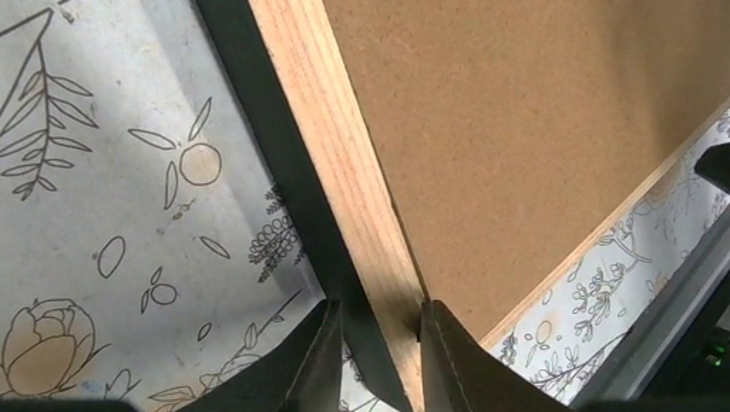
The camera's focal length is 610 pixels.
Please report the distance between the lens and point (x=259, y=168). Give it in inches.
Approximately 5.4 inches
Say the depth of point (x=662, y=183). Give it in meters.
Approximately 0.261 meters
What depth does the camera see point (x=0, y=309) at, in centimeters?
Approximately 11.1 centimeters
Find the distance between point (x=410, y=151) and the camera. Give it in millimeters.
Approximately 139 millimeters
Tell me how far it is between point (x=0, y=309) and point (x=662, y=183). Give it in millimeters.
Approximately 248 millimeters
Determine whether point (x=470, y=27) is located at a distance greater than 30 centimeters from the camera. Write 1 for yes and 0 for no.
0
